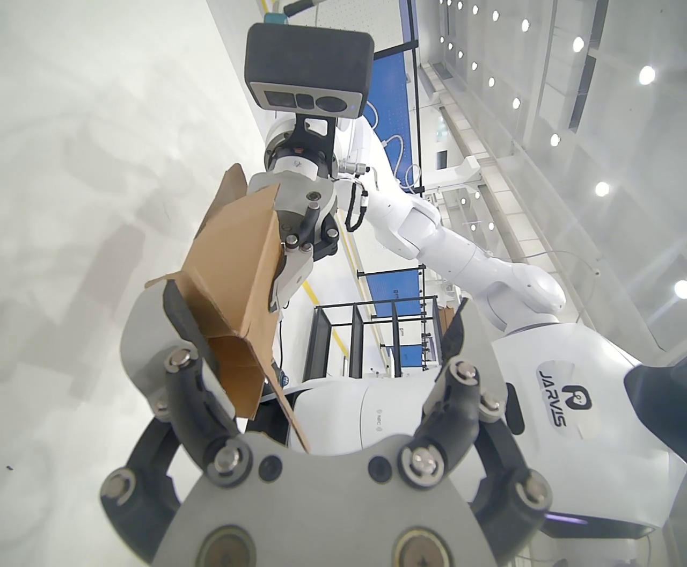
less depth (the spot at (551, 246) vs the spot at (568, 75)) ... the spot at (568, 75)
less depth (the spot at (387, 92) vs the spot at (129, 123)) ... the spot at (129, 123)
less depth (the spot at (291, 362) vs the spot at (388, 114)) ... the spot at (291, 362)
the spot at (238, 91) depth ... 47 centimetres
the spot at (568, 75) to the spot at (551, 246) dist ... 249 centimetres
